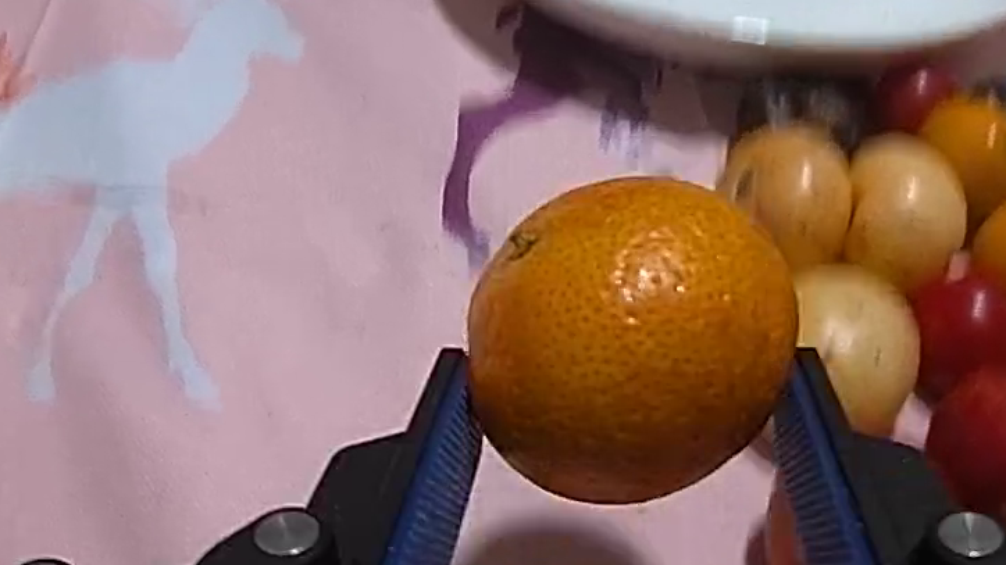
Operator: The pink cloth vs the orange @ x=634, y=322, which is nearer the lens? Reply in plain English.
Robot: Looks like the orange.
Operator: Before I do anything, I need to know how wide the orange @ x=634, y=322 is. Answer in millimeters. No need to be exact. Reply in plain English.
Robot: 42 millimeters or so.
